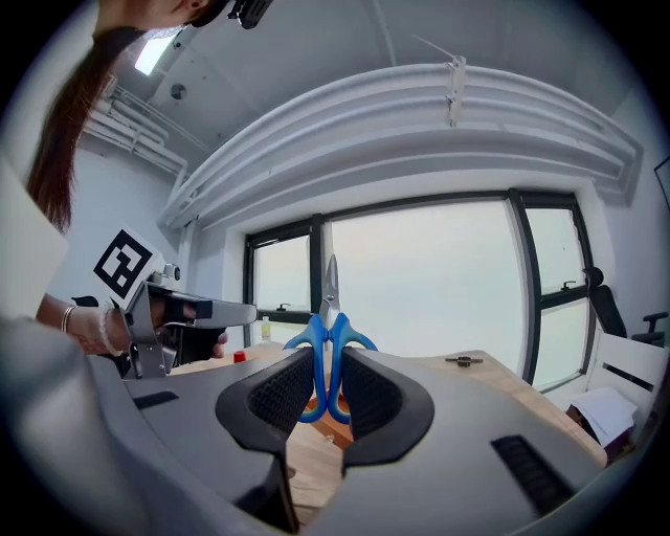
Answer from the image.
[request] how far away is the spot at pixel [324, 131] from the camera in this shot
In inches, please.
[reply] 27.8 in
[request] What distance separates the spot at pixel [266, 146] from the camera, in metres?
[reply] 0.796 m
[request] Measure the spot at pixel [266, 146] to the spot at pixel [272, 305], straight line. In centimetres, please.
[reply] 131.9 cm
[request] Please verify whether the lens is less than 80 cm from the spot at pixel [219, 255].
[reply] no
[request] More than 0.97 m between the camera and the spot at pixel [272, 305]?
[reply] yes
